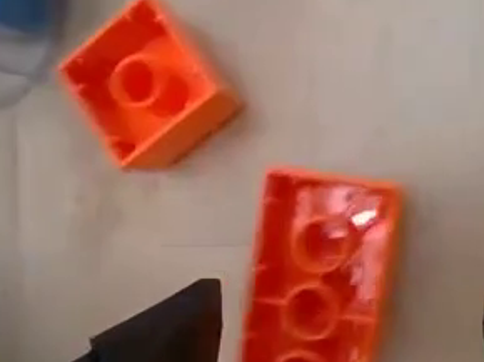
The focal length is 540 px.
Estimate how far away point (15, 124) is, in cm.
16.6
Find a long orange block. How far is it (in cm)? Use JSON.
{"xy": [312, 309], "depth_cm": 13.0}
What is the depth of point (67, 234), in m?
0.16
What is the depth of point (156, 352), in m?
0.07
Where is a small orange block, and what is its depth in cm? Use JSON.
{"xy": [149, 82], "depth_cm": 13.8}
